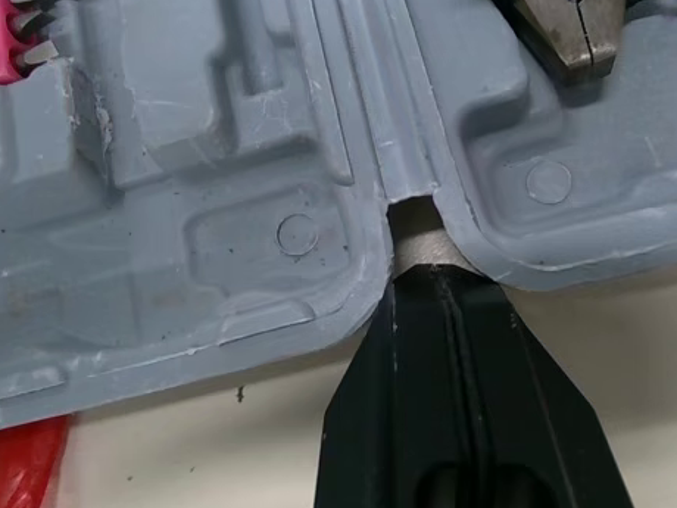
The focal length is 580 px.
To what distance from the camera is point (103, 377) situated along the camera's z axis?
9.7cm

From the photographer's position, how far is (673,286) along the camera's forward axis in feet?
0.298

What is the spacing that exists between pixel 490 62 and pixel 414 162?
22 millimetres

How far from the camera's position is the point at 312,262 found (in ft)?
0.330

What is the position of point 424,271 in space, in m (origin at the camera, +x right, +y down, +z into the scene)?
(0.014, 0.003, 0.094)

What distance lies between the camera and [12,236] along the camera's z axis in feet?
0.381

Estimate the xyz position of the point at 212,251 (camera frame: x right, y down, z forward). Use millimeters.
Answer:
(-23, -1, 107)

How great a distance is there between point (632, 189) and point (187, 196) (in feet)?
0.261

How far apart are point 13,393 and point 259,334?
4.5 cm

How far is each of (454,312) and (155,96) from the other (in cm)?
6.8

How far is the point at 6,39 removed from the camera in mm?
117

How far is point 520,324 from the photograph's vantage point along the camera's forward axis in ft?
0.251

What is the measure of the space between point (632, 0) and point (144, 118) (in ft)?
0.295

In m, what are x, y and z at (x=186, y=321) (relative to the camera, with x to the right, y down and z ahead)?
(-0.027, 0.012, 0.105)

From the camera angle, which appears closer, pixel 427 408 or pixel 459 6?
pixel 427 408

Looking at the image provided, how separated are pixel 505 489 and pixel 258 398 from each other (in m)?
0.057

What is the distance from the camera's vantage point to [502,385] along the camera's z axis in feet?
0.216

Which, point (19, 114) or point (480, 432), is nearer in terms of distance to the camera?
point (480, 432)

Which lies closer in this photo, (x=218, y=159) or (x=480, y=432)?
(x=480, y=432)

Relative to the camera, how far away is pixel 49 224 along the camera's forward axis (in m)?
0.114

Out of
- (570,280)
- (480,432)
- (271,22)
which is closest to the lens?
(480,432)

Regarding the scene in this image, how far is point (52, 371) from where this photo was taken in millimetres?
100

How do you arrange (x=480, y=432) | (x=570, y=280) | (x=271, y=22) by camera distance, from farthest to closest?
(x=271, y=22), (x=570, y=280), (x=480, y=432)
